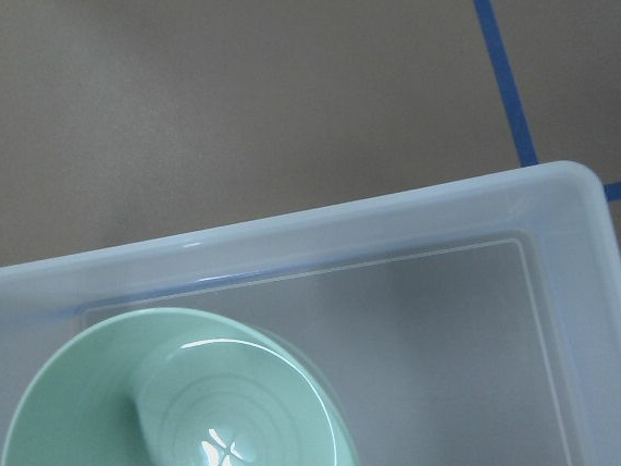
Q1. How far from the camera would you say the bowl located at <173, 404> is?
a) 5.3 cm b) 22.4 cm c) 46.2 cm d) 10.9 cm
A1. b) 22.4 cm

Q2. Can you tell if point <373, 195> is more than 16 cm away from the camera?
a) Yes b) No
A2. a) Yes

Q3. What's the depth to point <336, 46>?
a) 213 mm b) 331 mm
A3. b) 331 mm

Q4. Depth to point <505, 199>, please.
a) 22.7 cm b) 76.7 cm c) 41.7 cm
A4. a) 22.7 cm

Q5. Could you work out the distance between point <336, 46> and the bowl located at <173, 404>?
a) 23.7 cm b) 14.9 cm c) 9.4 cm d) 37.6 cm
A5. a) 23.7 cm

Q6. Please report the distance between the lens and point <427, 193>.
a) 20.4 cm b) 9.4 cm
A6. a) 20.4 cm

